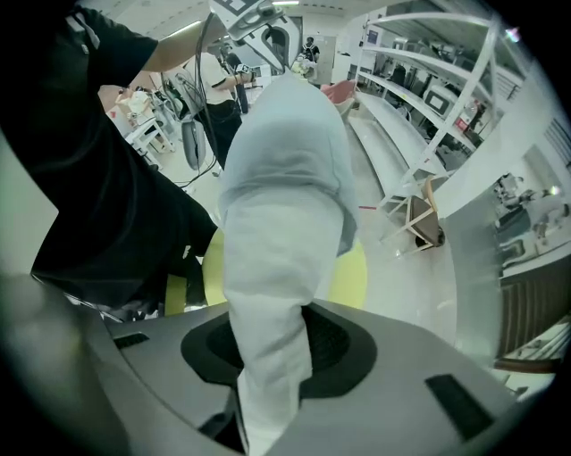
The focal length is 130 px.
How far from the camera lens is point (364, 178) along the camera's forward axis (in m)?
1.564

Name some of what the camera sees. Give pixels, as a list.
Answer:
- pillow (268, 294)

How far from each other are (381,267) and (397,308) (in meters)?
0.438

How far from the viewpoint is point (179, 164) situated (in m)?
1.850

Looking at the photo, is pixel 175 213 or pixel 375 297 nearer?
pixel 175 213

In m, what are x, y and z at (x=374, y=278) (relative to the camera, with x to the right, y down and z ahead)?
(0.838, 0.472, 1.088)

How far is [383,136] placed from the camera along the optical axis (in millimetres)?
1732

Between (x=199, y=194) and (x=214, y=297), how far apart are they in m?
1.588

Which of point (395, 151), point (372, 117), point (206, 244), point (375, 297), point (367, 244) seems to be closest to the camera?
point (206, 244)

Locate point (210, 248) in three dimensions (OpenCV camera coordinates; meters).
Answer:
(-0.296, 0.081, 0.486)

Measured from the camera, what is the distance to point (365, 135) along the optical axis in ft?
5.692

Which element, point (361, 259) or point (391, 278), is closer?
point (361, 259)

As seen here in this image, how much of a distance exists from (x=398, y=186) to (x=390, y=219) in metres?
0.417

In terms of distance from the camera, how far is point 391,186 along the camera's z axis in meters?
1.304

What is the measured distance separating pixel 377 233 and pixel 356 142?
5.368 feet

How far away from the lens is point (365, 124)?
1.896 m

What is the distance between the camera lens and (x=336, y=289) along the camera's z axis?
418 millimetres

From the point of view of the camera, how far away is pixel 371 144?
1631 mm
